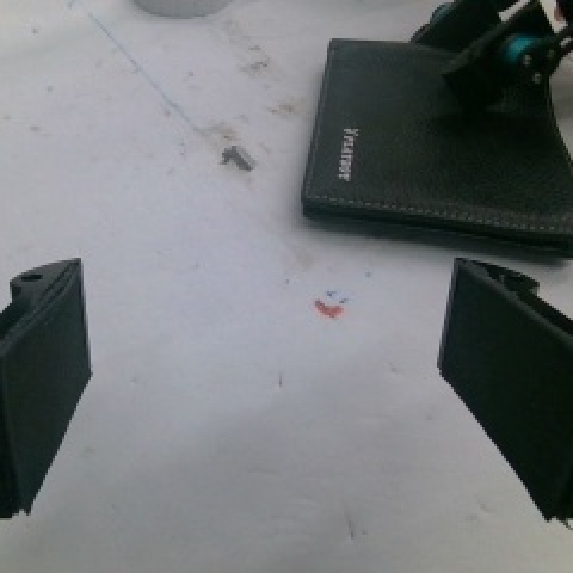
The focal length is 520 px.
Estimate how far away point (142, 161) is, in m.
0.216
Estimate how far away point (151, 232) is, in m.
0.191
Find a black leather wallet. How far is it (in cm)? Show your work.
Location: (421, 163)
Opposite edges: (315, 123), (572, 162)
Apparent size = √((572 - 315)² + (162 - 123)²) = 260 px
Actual size ≈ 9.7 cm
Distance = focal length · actual size / apparent size = 520 · 9.7 / 260 = 19.4 cm
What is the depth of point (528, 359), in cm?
8.1
